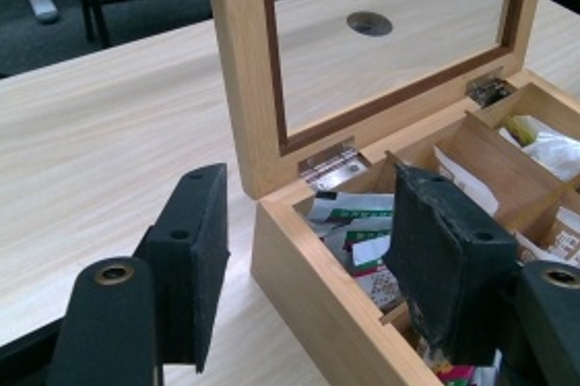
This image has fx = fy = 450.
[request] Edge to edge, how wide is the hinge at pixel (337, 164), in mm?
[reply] I'd estimate 18mm.
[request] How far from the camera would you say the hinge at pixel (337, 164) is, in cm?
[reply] It's 23.9cm away.
